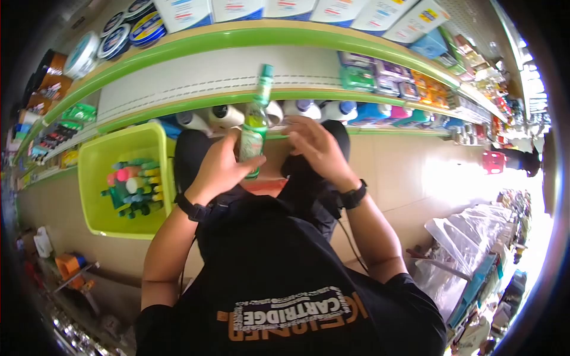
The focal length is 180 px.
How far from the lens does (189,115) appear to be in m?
0.63

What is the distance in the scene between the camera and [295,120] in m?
0.37

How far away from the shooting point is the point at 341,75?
1.628 feet

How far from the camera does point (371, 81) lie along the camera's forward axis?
484 millimetres

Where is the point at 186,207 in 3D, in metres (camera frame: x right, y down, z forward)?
(-0.169, 0.061, 0.299)

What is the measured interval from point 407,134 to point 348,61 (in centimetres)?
104.7

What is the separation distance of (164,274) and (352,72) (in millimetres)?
698

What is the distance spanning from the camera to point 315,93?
1.872 ft

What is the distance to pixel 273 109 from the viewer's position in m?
0.65

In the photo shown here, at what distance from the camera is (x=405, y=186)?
1.21 meters

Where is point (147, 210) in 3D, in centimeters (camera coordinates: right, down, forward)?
(-51.6, 14.3, 56.9)

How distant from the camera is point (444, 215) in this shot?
1614 millimetres

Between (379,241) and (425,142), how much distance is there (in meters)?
1.56

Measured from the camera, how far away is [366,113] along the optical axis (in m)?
0.77

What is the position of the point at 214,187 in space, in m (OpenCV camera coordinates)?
(-0.116, 0.024, 0.317)
